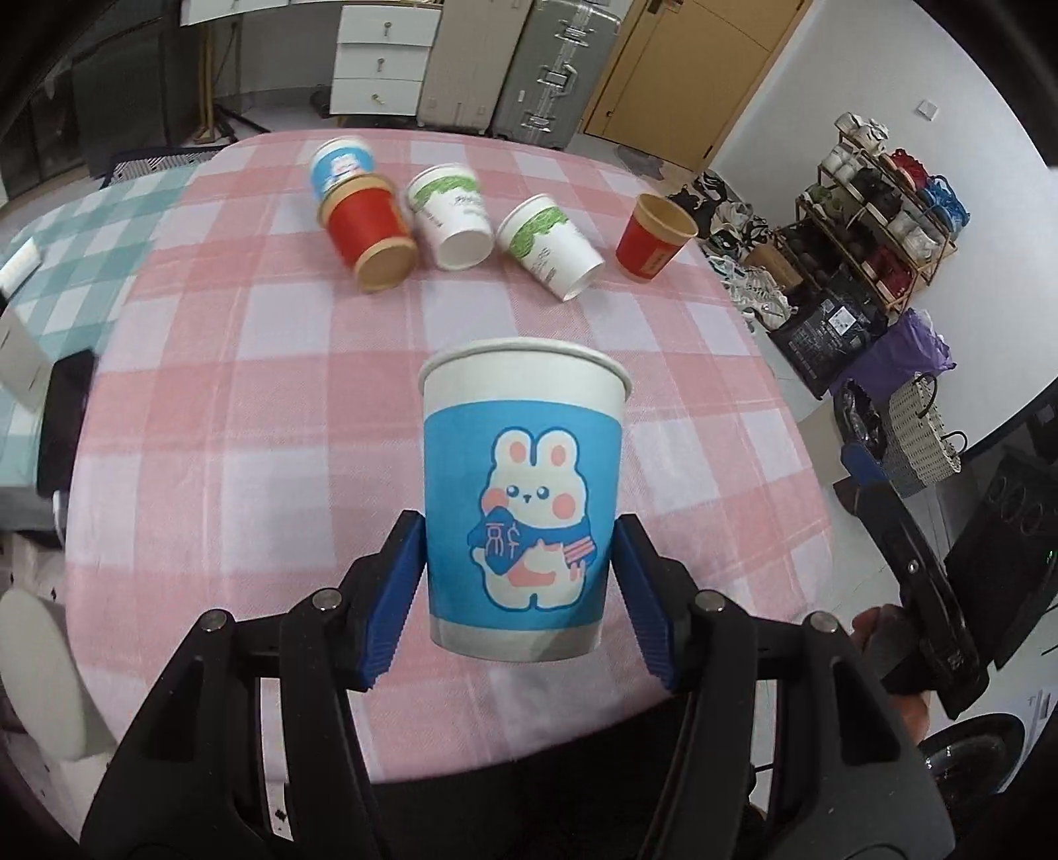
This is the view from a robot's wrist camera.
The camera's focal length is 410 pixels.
Of the red cup at (659, 228) and the blue rabbit-print paper cup at (523, 416), is the red cup at (659, 228) the one that isn't nearer the camera? -> yes
If the photo were a map with north at the top, would the red cup at (659, 228) be north of the blue rabbit-print paper cup at (523, 416)? -> yes
To make 'the red cup at (659, 228) is ___ the camera than the blue rabbit-print paper cup at (523, 416)' true, which would you put in the blank, farther from or closer to? -> farther from
